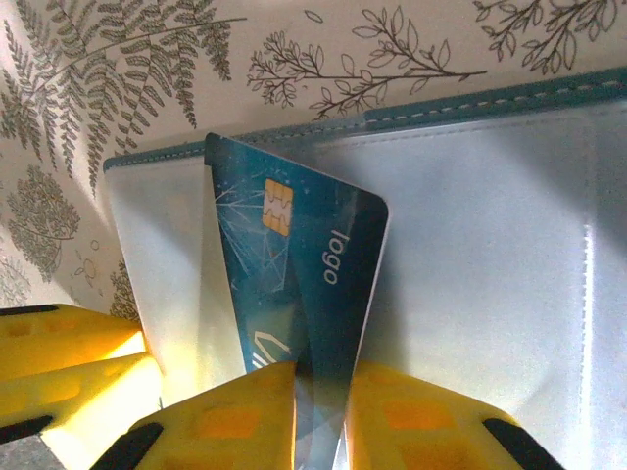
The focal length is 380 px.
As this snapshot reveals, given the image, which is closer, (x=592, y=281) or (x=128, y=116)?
(x=592, y=281)

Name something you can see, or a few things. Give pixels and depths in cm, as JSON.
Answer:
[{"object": "card holder", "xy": [490, 235], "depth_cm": 7.5}, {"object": "blue credit card", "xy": [299, 264], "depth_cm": 9.1}]

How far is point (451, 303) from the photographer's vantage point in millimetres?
82

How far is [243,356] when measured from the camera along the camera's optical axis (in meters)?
0.112

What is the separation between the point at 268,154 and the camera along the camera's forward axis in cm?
8.9

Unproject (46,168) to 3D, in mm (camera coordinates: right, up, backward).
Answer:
(-122, 30, -171)

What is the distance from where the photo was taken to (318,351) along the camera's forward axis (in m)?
0.094

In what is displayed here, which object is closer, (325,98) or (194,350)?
(325,98)

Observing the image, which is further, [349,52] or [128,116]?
[128,116]

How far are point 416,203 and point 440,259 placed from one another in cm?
1.3

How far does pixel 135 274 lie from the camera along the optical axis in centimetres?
14.1

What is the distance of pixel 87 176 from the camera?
0.506ft

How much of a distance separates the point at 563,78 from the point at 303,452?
4.25 inches

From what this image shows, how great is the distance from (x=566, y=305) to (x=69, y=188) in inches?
7.21

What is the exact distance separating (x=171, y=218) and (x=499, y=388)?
0.336 feet

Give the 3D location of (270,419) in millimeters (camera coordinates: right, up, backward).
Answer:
(-8, -32, -65)

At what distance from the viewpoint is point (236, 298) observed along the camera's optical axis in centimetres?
10.8

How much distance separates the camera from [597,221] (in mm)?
65
